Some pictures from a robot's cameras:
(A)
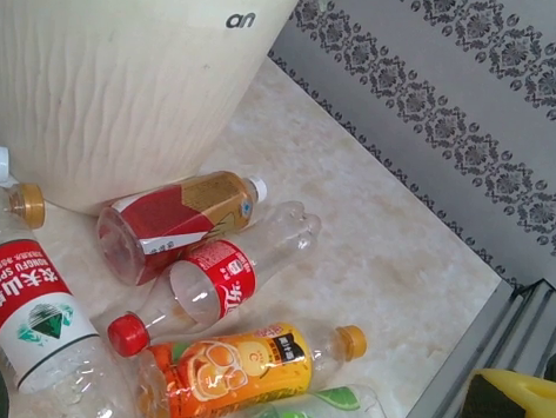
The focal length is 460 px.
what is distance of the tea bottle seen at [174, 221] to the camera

~38.9 centimetres

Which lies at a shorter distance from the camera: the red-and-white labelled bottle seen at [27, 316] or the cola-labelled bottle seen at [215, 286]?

the red-and-white labelled bottle

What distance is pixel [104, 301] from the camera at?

~38.5 centimetres

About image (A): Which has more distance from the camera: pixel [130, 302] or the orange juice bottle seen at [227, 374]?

pixel [130, 302]

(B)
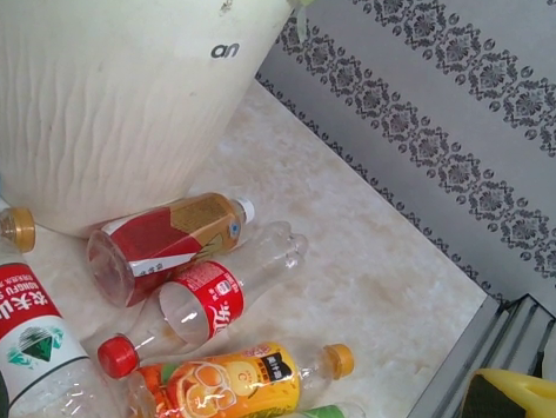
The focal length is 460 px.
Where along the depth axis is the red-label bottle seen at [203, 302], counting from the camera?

~37.8 centimetres

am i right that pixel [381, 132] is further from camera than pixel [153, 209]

yes

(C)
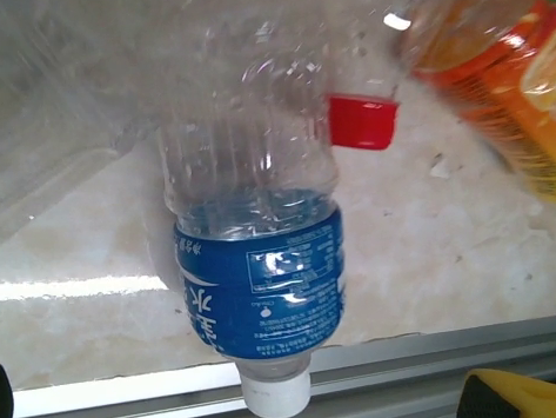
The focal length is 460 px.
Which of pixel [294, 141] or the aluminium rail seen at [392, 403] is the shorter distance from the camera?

pixel [294, 141]

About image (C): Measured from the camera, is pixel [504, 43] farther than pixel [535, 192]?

no

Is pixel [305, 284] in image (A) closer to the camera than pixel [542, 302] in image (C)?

no

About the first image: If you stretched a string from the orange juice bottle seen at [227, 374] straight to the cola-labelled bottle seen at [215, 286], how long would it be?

~7.3 centimetres

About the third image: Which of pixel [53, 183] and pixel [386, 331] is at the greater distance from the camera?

pixel [386, 331]

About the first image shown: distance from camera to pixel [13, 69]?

~32.4 centimetres

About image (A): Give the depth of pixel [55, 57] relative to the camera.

~29.8 centimetres

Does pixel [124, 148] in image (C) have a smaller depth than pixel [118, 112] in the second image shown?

yes

